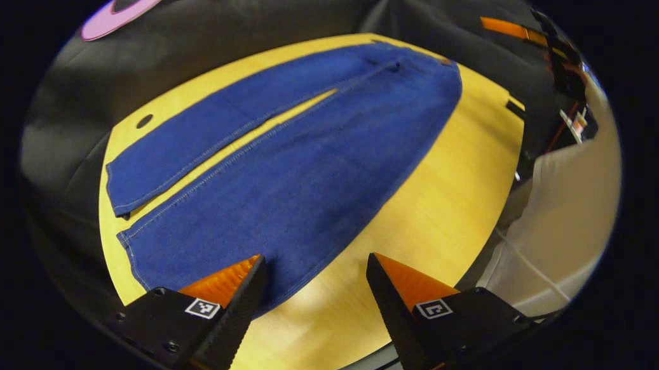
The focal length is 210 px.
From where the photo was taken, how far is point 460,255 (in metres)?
0.146

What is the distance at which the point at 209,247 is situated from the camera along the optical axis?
148mm

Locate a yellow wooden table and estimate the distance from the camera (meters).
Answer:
(440,198), 0.178 meters

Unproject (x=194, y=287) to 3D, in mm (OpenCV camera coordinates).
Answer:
(-71, 64, 78)

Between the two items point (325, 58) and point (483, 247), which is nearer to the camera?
point (483, 247)

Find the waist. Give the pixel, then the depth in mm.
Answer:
(434, 65), 383 mm

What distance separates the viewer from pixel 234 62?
42.9 centimetres

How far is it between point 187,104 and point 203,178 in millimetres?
268

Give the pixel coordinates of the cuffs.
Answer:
(125, 242)

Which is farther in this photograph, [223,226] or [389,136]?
[389,136]

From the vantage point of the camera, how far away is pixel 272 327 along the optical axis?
113mm

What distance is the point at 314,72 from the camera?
0.333 meters

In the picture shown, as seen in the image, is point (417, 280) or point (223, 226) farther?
point (223, 226)

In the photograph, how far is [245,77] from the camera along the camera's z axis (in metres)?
0.337

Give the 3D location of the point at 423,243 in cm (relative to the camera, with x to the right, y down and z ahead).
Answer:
(8.0, 5.7, 15.4)

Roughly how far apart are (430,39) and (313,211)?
88.8 centimetres

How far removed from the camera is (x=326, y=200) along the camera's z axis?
176mm

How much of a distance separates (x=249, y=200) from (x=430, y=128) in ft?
0.783

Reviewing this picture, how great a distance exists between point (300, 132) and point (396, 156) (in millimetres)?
115

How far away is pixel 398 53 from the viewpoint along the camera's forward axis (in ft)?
1.354
